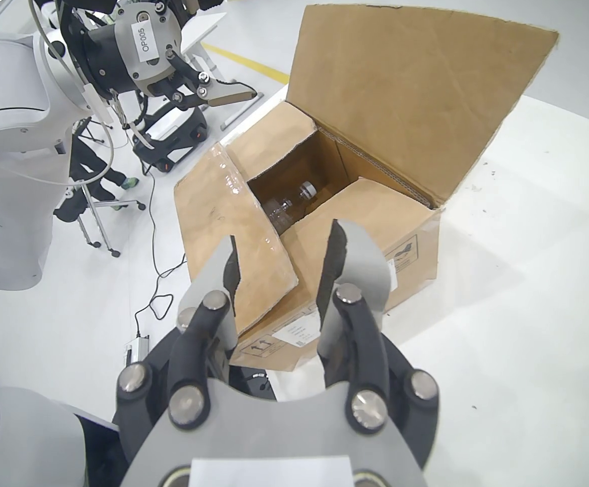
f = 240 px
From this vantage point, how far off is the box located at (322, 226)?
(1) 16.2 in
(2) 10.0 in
(2)

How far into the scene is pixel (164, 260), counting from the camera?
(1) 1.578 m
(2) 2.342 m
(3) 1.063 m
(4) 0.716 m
(1)

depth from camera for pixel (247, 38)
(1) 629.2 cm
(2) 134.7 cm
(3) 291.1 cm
(3)

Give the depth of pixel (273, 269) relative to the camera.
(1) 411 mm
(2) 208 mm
(2)

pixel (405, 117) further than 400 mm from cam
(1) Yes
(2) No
(2)

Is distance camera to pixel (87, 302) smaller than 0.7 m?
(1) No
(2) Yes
(1)

